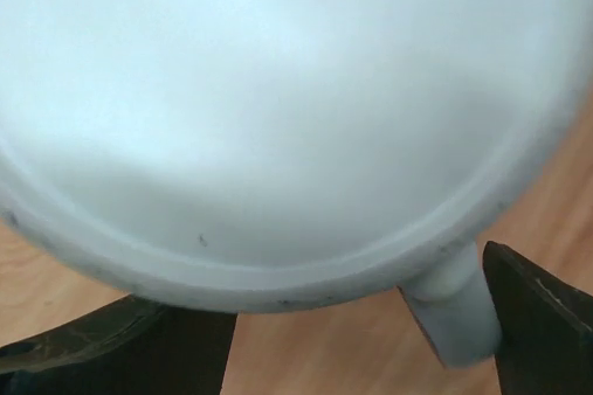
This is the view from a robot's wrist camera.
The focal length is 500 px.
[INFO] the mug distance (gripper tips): 3.4 inches
